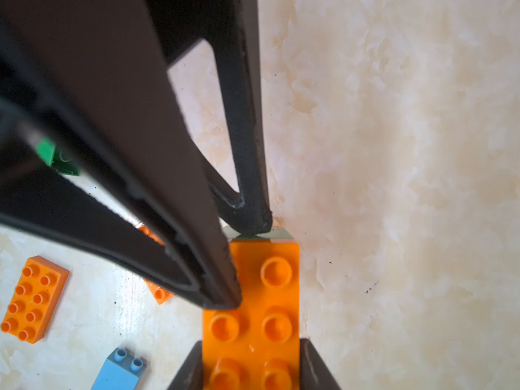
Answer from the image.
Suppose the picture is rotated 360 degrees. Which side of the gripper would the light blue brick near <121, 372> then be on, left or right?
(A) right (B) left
B
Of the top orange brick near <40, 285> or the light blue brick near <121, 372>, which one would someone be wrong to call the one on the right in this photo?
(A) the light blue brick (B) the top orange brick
B
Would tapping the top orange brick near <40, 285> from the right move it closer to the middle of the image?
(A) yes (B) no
B
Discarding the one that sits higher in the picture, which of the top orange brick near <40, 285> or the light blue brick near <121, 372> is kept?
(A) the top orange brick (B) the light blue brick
B
